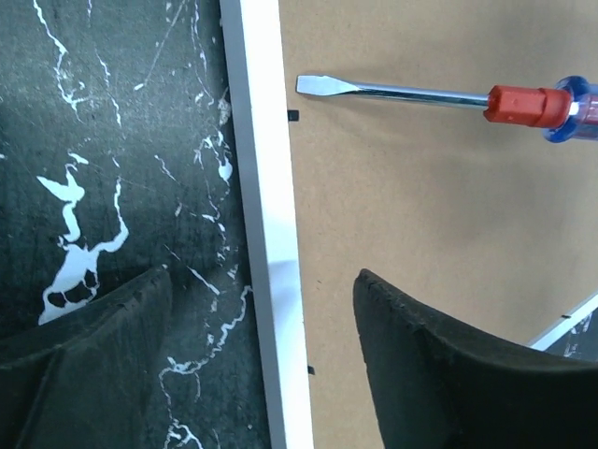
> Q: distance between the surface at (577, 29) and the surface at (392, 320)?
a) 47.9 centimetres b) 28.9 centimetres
b
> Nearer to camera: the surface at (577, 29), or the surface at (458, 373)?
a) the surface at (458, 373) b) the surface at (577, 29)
a
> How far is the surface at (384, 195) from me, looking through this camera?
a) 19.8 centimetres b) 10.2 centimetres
a
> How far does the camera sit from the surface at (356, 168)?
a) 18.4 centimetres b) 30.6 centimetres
a
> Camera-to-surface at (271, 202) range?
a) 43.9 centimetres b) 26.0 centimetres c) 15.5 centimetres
c
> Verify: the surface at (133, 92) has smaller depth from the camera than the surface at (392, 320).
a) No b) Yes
a
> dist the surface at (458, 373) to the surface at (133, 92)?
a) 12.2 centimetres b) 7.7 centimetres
a
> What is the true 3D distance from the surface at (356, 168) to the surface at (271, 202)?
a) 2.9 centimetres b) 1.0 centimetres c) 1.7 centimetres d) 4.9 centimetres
d
